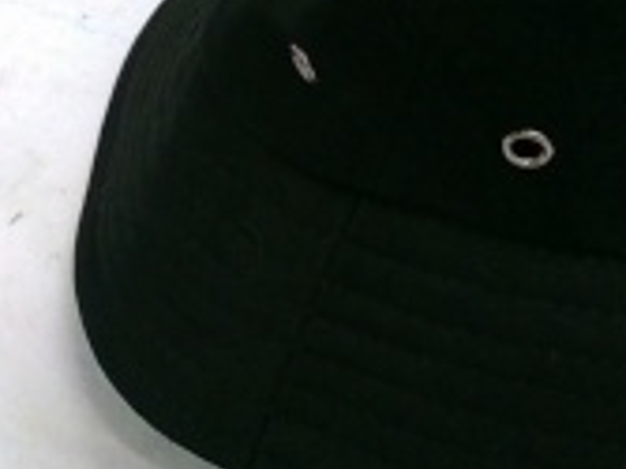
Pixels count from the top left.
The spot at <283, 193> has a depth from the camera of 0.169 m.
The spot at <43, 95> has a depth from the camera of 0.246 m.
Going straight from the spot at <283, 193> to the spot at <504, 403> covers 0.058 m.
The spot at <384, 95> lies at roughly 0.148 m from the camera.
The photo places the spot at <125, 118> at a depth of 0.222 m.
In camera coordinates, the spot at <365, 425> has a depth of 0.164 m.
